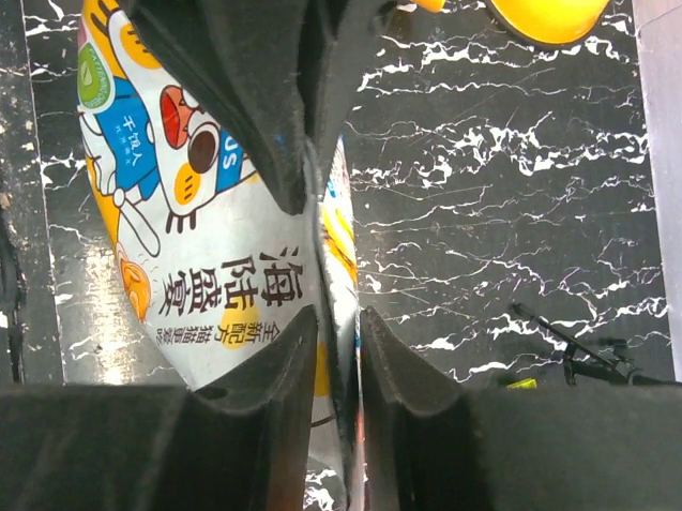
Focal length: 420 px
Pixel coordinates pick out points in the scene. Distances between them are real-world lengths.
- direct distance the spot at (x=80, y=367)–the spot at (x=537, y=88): 57.0 cm.
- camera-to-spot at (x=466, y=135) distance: 47.4 cm.
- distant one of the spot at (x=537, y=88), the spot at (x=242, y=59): The spot at (x=537, y=88).
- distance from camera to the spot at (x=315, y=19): 8.9 cm.
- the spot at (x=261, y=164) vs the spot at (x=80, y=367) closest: The spot at (x=261, y=164).
